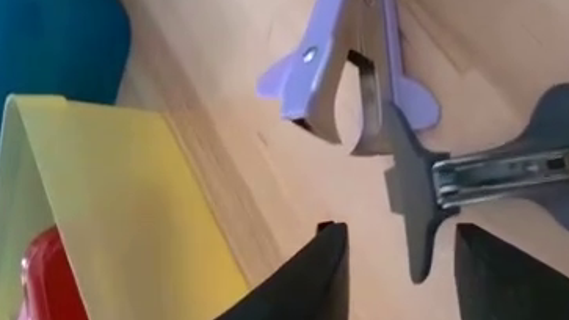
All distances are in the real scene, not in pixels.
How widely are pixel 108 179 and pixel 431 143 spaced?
0.147 meters

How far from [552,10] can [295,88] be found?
0.066 meters

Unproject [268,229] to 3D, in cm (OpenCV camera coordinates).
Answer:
(-0.6, 2.9, 21.5)

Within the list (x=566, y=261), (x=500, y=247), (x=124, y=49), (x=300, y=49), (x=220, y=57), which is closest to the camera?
(x=500, y=247)

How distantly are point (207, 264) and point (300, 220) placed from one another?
5.5 centimetres

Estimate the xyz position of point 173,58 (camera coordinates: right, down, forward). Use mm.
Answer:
(-55, -51, 266)

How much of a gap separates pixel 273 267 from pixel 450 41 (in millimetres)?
121

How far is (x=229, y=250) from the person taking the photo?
0.785ft

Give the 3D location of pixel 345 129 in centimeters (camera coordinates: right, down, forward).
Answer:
(2.1, -1.1, 17.4)

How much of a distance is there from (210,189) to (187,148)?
2.8cm

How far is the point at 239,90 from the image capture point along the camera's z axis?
0.223 metres

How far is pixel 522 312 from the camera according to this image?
2.63 inches

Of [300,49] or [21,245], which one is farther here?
[21,245]

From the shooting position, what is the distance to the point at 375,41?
5.70 inches

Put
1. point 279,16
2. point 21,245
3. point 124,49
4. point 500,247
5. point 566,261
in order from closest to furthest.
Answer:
1. point 500,247
2. point 566,261
3. point 279,16
4. point 124,49
5. point 21,245

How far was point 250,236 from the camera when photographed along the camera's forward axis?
0.226 meters

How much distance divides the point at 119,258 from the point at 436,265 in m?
0.125

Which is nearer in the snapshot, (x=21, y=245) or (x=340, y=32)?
(x=340, y=32)

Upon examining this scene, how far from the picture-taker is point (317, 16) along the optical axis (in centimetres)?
13.9

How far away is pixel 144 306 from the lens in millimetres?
201

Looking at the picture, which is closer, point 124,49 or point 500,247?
point 500,247

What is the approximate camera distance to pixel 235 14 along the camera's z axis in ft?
0.721

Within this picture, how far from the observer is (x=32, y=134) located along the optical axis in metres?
0.228
